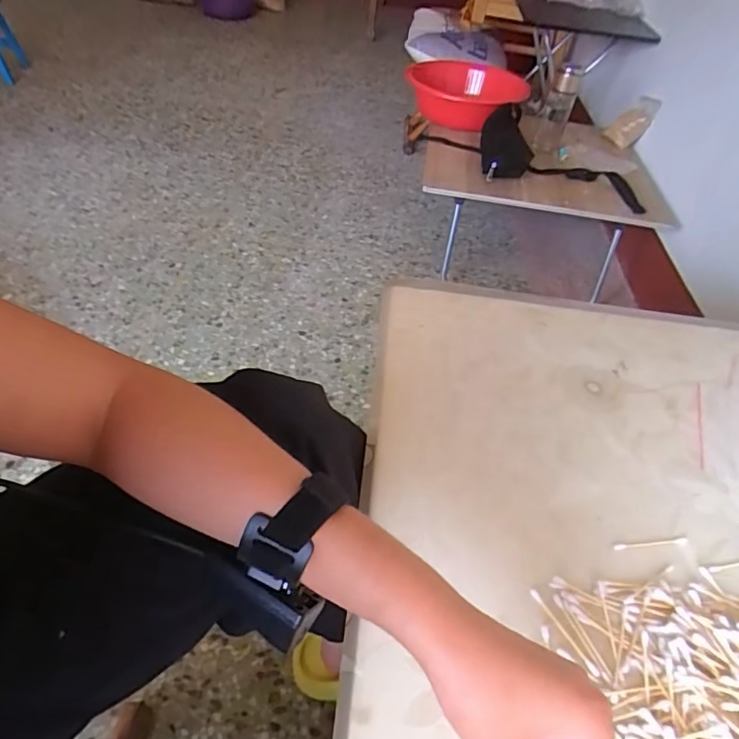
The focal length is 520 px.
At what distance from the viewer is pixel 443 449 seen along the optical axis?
49.1cm

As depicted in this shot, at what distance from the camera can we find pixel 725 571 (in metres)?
0.433

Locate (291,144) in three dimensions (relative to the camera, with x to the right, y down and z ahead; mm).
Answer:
(-310, -894, 2082)

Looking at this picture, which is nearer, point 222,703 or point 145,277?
point 222,703

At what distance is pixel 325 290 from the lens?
4.312 feet

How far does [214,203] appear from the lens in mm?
1578

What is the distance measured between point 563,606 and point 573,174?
3.921 ft

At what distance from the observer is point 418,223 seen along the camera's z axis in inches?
64.50

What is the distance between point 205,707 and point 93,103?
2055 mm

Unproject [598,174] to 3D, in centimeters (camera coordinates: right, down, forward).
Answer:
(57.0, -48.6, 130.7)

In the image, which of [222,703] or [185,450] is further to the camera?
[222,703]

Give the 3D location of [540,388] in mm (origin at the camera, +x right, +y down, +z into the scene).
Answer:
(186, 21, 571)

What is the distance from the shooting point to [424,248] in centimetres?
149.3

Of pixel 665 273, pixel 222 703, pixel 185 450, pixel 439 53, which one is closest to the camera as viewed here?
pixel 185 450

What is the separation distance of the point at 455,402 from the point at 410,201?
4.376 feet

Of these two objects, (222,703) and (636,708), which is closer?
(636,708)

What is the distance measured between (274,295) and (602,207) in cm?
80.7

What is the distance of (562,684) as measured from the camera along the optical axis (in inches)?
9.32

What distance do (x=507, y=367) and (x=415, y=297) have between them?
0.150 m

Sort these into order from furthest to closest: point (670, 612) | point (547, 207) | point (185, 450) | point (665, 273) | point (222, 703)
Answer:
point (665, 273) → point (547, 207) → point (222, 703) → point (670, 612) → point (185, 450)

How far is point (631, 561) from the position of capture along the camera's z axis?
43.2 centimetres

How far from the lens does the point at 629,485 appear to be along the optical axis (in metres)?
0.487

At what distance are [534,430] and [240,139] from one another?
1861 mm
